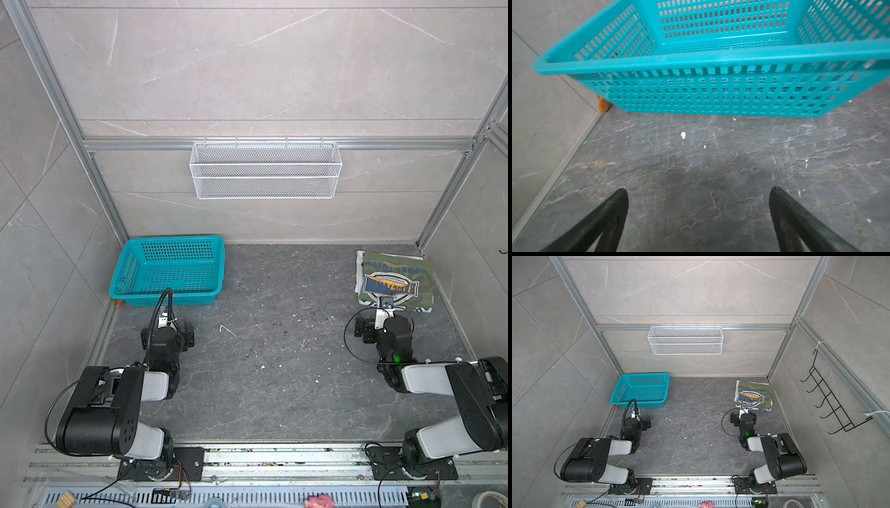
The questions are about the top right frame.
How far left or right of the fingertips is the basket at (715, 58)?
12 mm right
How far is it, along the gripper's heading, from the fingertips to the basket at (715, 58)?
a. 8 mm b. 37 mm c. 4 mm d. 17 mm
b
